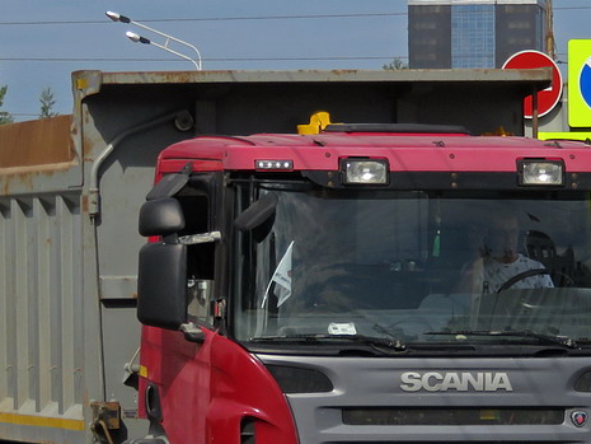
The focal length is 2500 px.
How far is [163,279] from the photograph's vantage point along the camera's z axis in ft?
35.3

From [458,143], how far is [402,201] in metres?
0.51

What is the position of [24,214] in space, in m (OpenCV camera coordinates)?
(-1.43, -0.04, 13.20)

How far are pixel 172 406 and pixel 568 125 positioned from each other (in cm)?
1401

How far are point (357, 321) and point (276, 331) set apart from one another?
0.36 m

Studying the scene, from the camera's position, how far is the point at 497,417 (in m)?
10.9

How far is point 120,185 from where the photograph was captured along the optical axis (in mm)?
12265

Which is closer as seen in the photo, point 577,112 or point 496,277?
point 496,277

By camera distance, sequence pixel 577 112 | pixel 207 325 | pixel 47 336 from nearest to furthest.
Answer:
pixel 207 325, pixel 47 336, pixel 577 112

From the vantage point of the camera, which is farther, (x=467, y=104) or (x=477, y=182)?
(x=467, y=104)

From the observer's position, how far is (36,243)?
1300 centimetres

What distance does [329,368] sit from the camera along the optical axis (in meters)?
10.7

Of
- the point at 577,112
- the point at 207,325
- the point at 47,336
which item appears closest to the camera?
the point at 207,325

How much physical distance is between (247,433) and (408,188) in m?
1.34

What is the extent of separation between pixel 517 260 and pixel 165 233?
159cm

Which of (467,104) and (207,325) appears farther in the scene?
(467,104)

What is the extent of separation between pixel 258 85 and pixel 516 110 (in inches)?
62.7

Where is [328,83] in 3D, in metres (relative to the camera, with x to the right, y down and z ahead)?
(0.17, -0.70, 12.72)

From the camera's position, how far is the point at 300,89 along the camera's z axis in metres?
12.7

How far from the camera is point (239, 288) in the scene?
10.8 metres

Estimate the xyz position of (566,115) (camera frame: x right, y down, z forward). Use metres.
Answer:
(2.73, -1.08, 25.22)

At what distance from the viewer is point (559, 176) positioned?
11285mm

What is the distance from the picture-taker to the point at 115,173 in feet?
40.2
